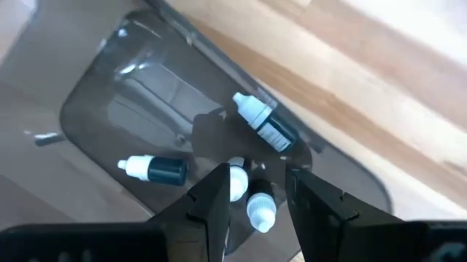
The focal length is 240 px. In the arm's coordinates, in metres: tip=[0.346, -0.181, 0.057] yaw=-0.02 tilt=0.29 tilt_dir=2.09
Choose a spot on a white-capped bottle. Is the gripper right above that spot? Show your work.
White-capped bottle: pixel (260, 207)
Going straight down, the gripper lands at: (265, 147)
Gap right in the image ≈ 0.000 m
Gap up in the image ≈ -0.028 m
Image right, in the arm's axes = (cos(yaw), sin(yaw)) = (cos(-0.02), sin(-0.02)) = (1.000, -0.020)
Image up, in the arm's axes = (-sin(yaw), cos(yaw)) = (0.020, 1.000)
Move = gap right × image right + gap up × image up = 0.000 × (1.000, -0.020) + (-0.028) × (0.020, 1.000) = (-0.001, -0.028) m
Target = tip + move = (0.346, -0.181) + (-0.001, -0.028) = (0.345, -0.209) m
Length of the move = √((-0.001)² + (-0.028)²) = 0.028 m
Lined up (within 0.02 m)? 0.028 ≥ 0.02, so no
